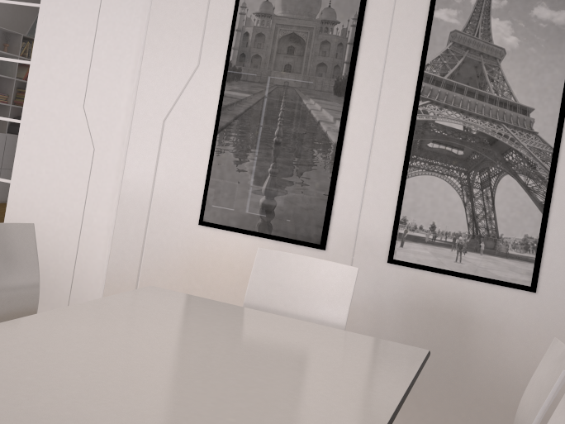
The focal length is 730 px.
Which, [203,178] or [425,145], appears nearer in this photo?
[425,145]

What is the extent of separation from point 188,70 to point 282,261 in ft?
5.23

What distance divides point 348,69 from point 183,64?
1.02 meters

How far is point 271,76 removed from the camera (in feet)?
13.8

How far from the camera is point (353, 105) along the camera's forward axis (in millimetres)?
4062

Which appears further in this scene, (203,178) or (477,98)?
(203,178)

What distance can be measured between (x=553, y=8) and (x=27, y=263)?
2.83 meters

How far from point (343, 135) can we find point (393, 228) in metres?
0.59

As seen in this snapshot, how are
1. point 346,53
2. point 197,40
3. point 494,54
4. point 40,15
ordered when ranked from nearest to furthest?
point 494,54 < point 346,53 < point 197,40 < point 40,15

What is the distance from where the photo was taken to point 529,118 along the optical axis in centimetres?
376

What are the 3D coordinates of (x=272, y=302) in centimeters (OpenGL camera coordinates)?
(-4, -40, -328)

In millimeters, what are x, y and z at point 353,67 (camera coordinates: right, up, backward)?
(400, 810, -4048)

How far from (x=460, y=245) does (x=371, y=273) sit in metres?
0.51

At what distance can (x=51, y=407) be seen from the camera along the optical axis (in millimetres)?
1697

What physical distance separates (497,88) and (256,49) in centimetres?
139

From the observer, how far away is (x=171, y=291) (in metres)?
3.13

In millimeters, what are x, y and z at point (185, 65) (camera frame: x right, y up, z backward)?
(-584, 881, -4378)

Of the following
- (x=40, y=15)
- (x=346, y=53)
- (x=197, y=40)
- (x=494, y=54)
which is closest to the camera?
(x=494, y=54)

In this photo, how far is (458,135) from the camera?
387cm

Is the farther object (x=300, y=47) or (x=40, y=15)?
(x=40, y=15)

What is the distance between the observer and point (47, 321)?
7.82ft

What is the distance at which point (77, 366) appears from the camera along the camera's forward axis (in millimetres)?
1995

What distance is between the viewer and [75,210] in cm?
482
